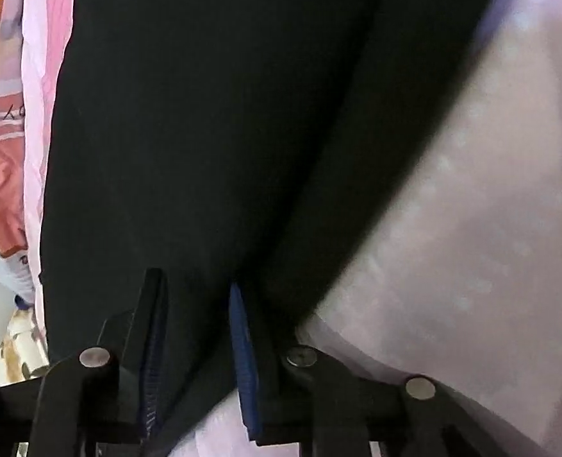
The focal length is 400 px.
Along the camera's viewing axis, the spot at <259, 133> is 9.7 centimeters out.
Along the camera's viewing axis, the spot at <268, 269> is 11.6 centimeters out.
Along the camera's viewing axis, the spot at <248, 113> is 9.6 centimeters out.
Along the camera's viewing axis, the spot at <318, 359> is 8.1 centimeters out.
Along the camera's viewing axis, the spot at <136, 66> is 12.4 centimeters out.
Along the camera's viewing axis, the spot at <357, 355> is 10.1 centimeters out.
